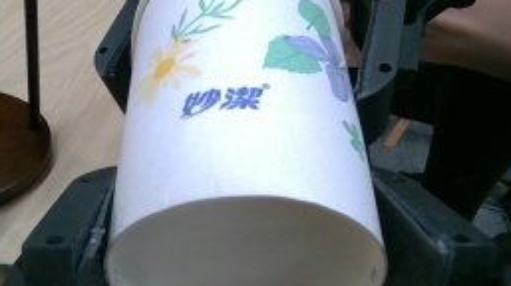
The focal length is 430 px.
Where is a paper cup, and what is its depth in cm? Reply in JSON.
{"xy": [245, 257], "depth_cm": 7.1}
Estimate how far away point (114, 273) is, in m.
0.08
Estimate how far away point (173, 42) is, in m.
0.08
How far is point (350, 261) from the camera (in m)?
0.07
